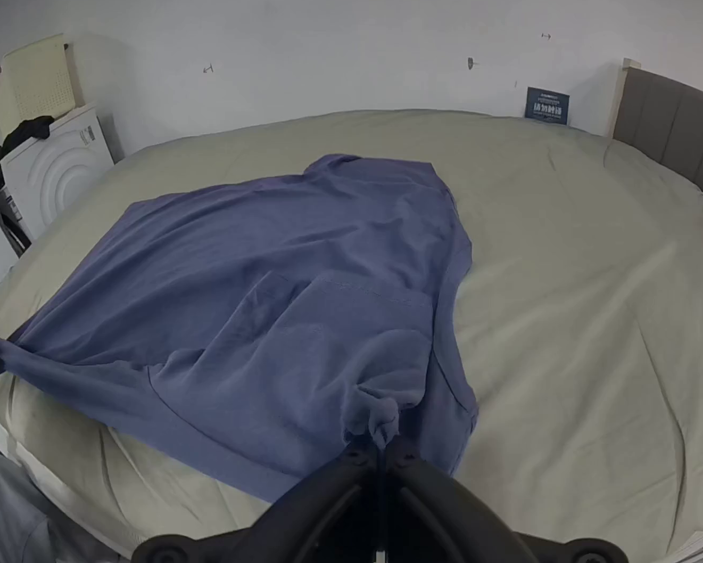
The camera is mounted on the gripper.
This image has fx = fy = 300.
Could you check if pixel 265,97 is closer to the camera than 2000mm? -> yes
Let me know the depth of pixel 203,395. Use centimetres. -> about 18.3cm
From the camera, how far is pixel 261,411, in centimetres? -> about 17.3cm
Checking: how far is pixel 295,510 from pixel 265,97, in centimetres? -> about 126.9cm
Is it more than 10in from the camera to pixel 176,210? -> yes
